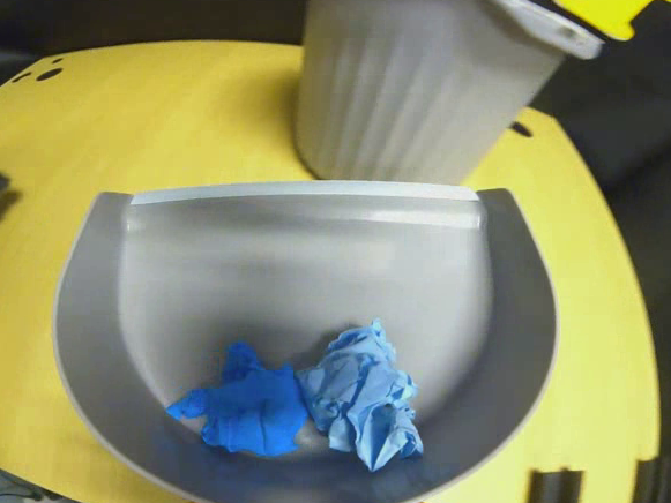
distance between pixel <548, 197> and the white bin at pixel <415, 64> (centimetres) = 32.4
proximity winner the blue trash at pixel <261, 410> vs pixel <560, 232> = blue trash at pixel <261, 410>
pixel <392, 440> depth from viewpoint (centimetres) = 11.1
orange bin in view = 0
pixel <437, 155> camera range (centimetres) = 25.7
